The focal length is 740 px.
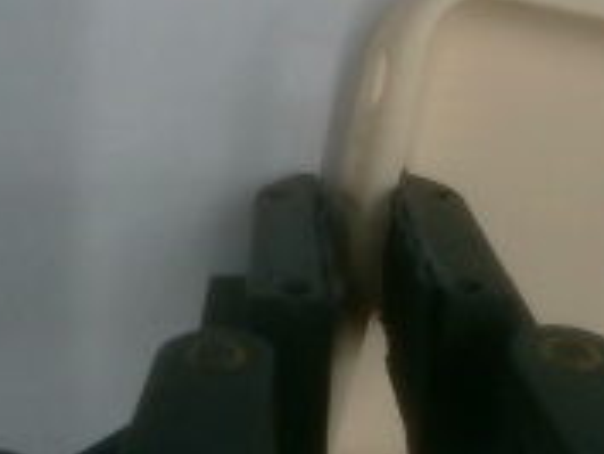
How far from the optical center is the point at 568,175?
0.100m

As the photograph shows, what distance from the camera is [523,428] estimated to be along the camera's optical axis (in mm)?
63

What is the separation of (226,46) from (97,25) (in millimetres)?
18

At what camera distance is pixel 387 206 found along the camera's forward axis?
0.303 ft

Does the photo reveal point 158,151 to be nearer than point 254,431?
No

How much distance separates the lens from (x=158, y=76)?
0.102 meters

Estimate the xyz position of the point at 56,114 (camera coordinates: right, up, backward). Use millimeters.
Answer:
(-34, 16, -101)

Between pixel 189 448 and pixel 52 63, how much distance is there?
0.205ft

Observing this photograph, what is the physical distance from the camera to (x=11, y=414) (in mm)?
114

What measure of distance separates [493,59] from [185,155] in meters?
0.044

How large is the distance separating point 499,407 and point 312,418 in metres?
0.018

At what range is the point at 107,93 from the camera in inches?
3.99

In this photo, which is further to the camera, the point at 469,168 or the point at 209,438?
the point at 469,168

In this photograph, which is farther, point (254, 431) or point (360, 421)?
point (360, 421)

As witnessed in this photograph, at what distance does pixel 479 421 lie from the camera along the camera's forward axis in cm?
7.5

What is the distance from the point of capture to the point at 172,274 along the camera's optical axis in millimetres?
112

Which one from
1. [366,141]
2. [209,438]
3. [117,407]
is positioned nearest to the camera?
[209,438]

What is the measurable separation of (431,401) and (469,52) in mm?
43

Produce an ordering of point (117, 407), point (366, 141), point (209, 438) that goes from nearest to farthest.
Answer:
1. point (209, 438)
2. point (366, 141)
3. point (117, 407)

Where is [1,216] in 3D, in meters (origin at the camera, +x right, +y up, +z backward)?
(-0.043, 0.002, -0.104)

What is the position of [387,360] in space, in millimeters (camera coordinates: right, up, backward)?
(10, -16, -91)

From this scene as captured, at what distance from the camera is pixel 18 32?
9.7 cm
